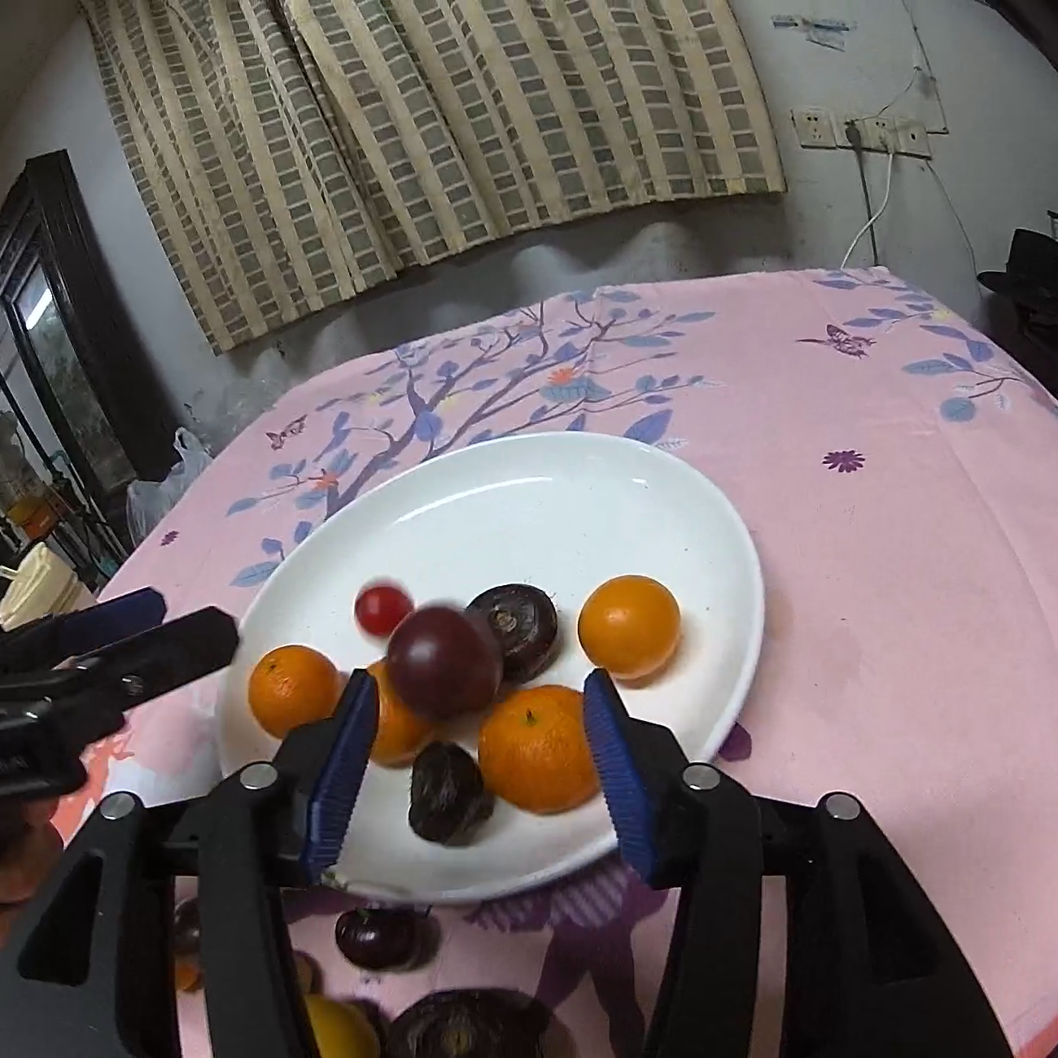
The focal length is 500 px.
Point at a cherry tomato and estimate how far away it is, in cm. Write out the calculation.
Location: (382, 608)
Edges: (361, 628), (399, 587)
Apparent span = √((399 − 361)² + (628 − 587)²) = 56 px
Actual span ≈ 2.6 cm
Depth = focal length × actual span ÷ apparent span = 500 × 2.6 ÷ 56 = 23.2 cm
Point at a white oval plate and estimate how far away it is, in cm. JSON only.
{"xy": [558, 512], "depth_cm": 27.1}
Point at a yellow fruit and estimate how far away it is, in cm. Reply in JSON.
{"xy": [631, 622], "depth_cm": 16.8}
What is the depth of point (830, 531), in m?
0.200
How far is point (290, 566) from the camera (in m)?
0.288
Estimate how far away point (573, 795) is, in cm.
14.2
